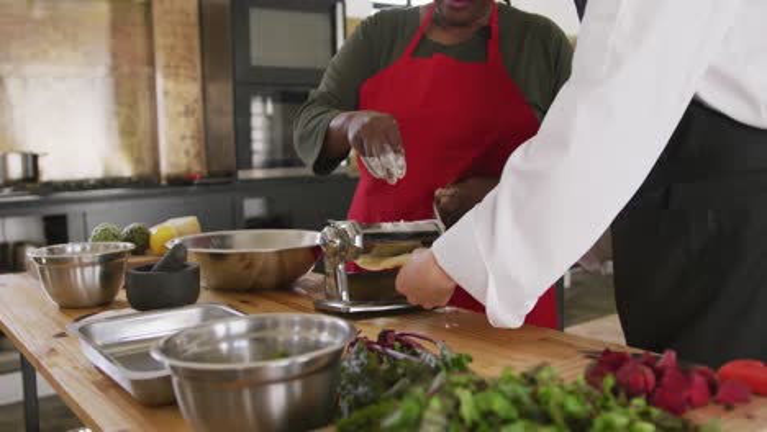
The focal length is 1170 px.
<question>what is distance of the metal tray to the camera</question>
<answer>about 2.08 meters</answer>
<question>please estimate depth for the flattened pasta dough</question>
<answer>about 2.26 meters</answer>
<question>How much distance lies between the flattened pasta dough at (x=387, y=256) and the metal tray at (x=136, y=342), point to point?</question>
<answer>about 0.51 meters</answer>
